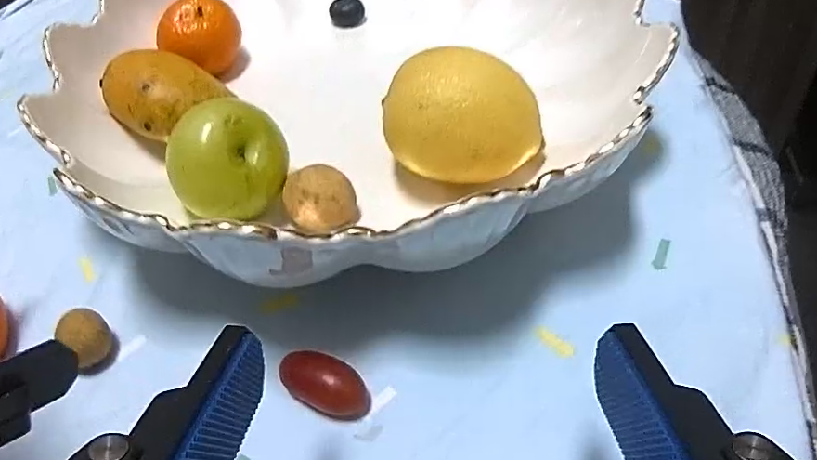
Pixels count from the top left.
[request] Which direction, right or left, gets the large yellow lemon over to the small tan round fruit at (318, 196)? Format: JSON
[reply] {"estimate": "left"}
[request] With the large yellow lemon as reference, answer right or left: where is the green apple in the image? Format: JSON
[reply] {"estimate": "left"}
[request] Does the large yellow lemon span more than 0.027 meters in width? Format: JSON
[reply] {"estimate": true}
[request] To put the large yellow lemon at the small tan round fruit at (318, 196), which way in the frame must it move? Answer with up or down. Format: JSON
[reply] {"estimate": "down"}
